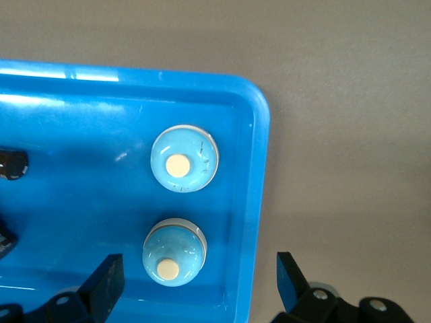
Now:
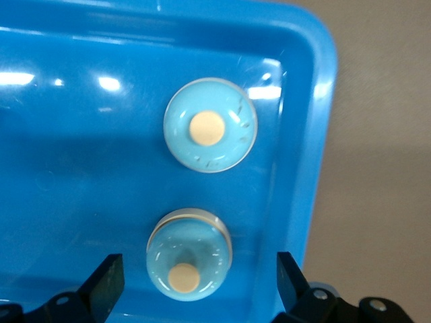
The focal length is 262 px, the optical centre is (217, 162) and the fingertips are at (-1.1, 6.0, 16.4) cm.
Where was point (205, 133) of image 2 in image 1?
[177, 169]
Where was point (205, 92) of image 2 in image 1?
[177, 139]
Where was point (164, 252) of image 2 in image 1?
[154, 251]
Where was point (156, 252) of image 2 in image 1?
[149, 251]
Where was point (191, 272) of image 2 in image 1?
[173, 265]
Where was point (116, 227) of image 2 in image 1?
[120, 232]
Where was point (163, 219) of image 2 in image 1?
[155, 226]
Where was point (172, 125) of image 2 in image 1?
[155, 162]
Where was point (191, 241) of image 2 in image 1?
[172, 242]
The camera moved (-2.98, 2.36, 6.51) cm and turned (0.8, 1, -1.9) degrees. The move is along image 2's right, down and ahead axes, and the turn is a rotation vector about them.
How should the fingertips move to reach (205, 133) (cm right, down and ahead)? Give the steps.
Match in image 1: (177, 169)
Lens distortion: small
Corrected for the turn = (177, 169) rotated by (-0.8, -1, 1.9) degrees = (172, 171)
Parallax in y = 171 − 133 = 38 px
Pixels from centre = 171 − 162 = 9 px
Depth = (focal length × move down − pixels from centre × move ahead) ÷ parallax = (262 × 2.36 − 9 × 6.51) ÷ 38 = (618.32 − 58.59) ÷ 38 = 559.73 ÷ 38 = 14.7 cm
Right of the camera = (x − centre x) × depth ÷ focal length = (205 − 217) × 14.7 ÷ 262 = -0.7 cm
Down from the camera = (y − centre y) × depth ÷ focal length = (133 − 162) × 14.7 ÷ 262 = -1.6 cm
Offset = (right, down, depth) − fingertips = (-0.7, -1.6, 14.7) − (-1.1, 6.0, 16.4) = (0.4, -7.6, -1.7) cm
Is that point where the fingertips would close? no
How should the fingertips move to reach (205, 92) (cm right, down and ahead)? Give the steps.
Match in image 1: (177, 139)
Lens distortion: small
Corrected for the turn = (177, 139) rotated by (-0.8, -1, 1.9) degrees = (173, 141)
Parallax in y = 141 − 92 = 49 px
Pixels from centre = 141 − 162 = -21 px
Depth = (focal length × move down − pixels from centre × move ahead) ÷ parallax = (262 × 2.36 − (-21) × 6.51) ÷ 49 = (618.32 − (-136.71)) ÷ 49 = 755.03 ÷ 49 = 15.4 cm
Right of the camera = (x − centre x) × depth ÷ focal length = (205 − 217) × 15.4 ÷ 262 = -0.7 cm
Down from the camera = (y − centre y) × depth ÷ focal length = (92 − 162) × 15.4 ÷ 262 = -4.1 cm
Offset = (right, down, depth) − fingertips = (-0.7, -4.1, 15.4) − (-1.1, 6.0, 16.4) = (0.4, -10.1, -1.0) cm
Is that point where the fingertips would close? no
